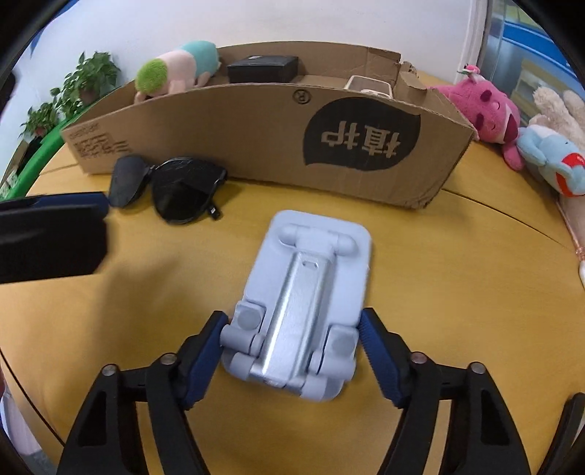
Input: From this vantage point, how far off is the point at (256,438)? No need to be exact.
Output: ~9cm
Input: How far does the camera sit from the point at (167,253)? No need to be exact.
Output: ~15cm
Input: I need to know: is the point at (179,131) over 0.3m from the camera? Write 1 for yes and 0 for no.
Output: 0
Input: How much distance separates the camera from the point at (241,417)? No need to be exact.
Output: ~9cm
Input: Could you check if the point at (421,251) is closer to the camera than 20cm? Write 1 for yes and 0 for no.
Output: 1
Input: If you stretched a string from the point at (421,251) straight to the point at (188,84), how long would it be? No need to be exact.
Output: ~41cm
